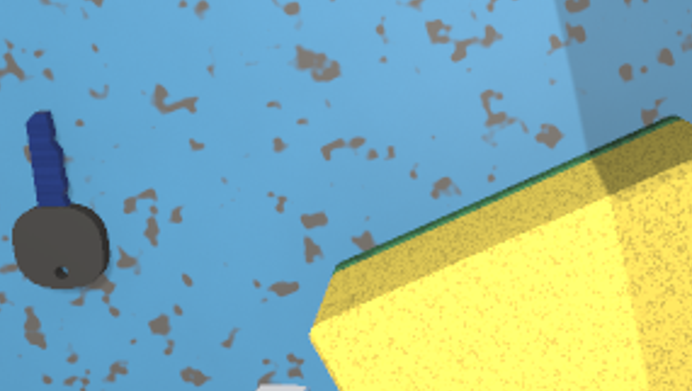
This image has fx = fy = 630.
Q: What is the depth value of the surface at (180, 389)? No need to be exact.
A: 0.22 m
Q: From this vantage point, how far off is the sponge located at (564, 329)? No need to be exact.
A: 0.15 m
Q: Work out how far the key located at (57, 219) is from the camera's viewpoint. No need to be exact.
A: 0.20 m
